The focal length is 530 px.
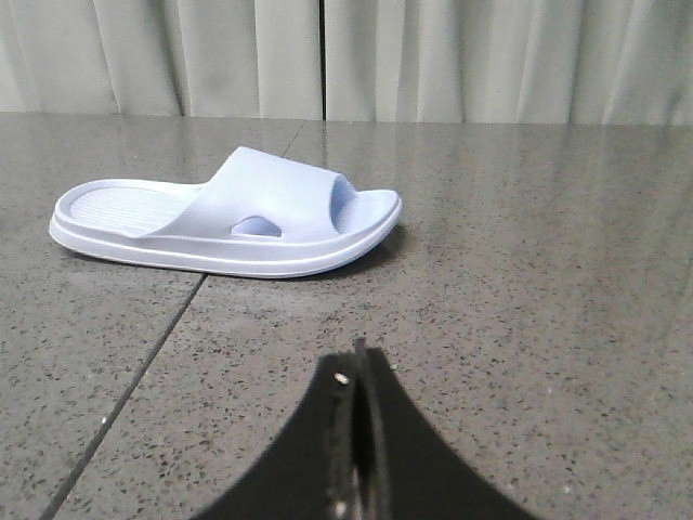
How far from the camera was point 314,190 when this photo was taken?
0.352 m

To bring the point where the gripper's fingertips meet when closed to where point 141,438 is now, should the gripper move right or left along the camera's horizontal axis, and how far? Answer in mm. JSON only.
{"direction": "left", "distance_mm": 84}

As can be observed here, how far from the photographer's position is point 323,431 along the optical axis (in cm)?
8.1

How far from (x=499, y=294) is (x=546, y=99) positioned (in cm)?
47.5

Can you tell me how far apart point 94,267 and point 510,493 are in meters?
0.281

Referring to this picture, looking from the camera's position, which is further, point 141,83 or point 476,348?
point 141,83

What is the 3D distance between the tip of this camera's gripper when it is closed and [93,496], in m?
0.131

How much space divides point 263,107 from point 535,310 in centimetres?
54.4

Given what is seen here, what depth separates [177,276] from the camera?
0.336 metres

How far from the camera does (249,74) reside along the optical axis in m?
0.731

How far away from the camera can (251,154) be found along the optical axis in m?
0.369

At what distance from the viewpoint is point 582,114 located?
71.3 centimetres

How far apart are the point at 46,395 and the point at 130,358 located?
0.038 m

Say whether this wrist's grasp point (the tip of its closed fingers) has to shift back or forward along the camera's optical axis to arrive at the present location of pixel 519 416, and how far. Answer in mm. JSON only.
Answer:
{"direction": "forward", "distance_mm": 109}

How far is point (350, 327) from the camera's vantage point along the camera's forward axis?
0.935 ft

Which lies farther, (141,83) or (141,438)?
(141,83)

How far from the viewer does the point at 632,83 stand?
68.5 cm

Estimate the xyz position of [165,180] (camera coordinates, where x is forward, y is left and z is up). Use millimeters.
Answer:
(507, 169, 64)

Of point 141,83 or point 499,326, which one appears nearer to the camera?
point 499,326

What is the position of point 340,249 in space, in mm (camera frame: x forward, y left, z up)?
(327, 1, -1)

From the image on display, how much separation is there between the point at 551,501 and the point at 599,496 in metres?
0.017

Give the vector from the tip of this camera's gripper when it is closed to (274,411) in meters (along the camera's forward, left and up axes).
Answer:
(0.113, 0.032, -0.038)

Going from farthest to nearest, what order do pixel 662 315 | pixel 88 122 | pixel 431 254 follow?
1. pixel 88 122
2. pixel 431 254
3. pixel 662 315

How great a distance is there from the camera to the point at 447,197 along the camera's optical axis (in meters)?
0.463

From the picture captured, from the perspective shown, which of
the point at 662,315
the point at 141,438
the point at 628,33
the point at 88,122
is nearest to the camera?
the point at 141,438

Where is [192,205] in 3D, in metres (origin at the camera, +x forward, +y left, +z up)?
(0.325, 0.092, 0.026)

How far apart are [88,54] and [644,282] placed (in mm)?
717
